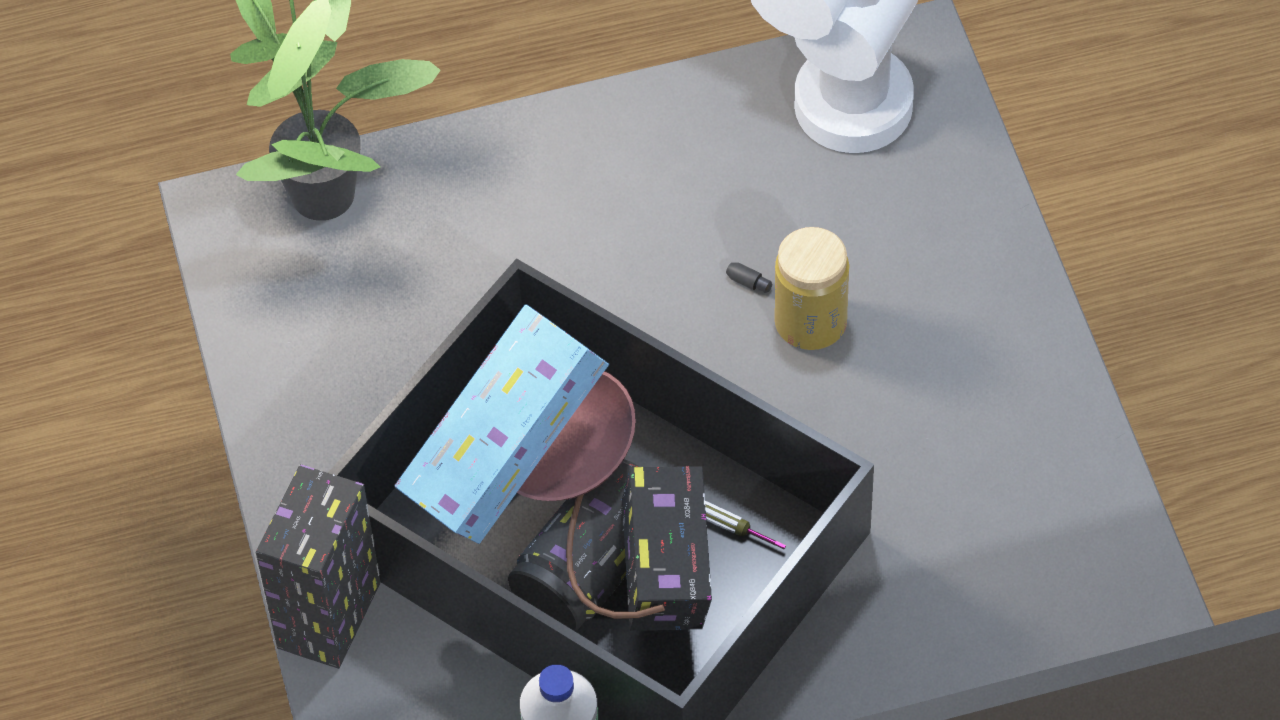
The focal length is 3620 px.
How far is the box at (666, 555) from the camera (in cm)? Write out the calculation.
Real size ≈ 14.3 cm
Edge pixels: (662, 467), (671, 629)
Size in the image = sqrt((671 - 662)^2 + (629 - 467)^2) = 162 px
Distance from the camera = focal length * real size / size in the image = 3620 * 14.3 / 162 = 319.5 cm
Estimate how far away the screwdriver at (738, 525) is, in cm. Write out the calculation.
Real size ≈ 8.1 cm
Edge pixels: (706, 511), (785, 547)
Size in the image = sqrt((785 - 706)^2 + (547 - 511)^2) = 87 px
Distance from the camera = focal length * real size / size in the image = 3620 * 8.1 / 87 = 337.0 cm
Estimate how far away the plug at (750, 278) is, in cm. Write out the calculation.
Real size ≈ 4.7 cm
Edge pixels: (727, 267), (770, 288)
Size in the image = sqrt((770 - 727)^2 + (288 - 267)^2) = 48 px
Distance from the camera = focal length * real size / size in the image = 3620 * 4.7 / 48 = 354.5 cm
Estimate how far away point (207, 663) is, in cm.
401.3
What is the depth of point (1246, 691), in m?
2.939
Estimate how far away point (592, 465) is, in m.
3.287
